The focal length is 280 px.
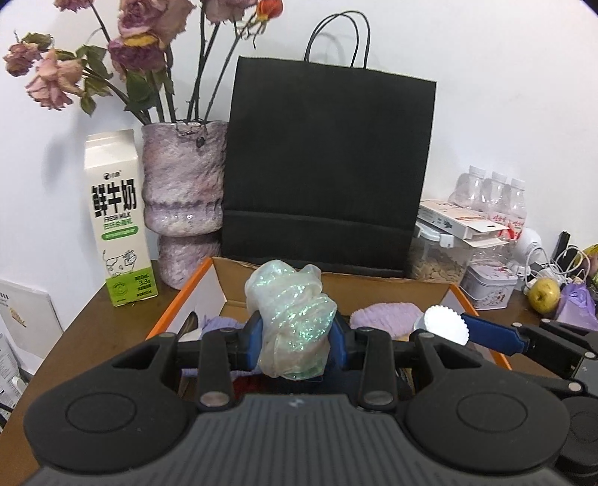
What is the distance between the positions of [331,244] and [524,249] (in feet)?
1.438

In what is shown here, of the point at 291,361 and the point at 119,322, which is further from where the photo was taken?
the point at 119,322

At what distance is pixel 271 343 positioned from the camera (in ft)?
0.422

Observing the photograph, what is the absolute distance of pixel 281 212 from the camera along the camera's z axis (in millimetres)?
351

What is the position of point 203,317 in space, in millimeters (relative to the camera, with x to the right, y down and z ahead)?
(-107, 78, 300)

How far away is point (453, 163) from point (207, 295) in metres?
0.458

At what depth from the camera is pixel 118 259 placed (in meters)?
0.311

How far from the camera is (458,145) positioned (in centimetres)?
41.7

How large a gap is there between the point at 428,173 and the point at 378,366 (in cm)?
45.4

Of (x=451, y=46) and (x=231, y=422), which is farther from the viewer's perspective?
(x=451, y=46)

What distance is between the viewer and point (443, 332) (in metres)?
0.154

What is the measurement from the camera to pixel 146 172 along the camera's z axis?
1.018ft

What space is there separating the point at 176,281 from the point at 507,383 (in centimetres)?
40.4

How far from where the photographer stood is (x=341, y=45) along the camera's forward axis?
0.351m

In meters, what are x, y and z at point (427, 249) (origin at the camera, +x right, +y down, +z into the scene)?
(0.184, 0.000, 0.365)

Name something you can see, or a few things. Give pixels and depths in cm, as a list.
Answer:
- crumpled iridescent plastic wad (293, 322): 13.1 cm
- open cardboard box (392, 288): 33.9 cm

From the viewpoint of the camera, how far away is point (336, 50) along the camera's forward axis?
0.355 m

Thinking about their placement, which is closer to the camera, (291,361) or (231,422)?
(231,422)
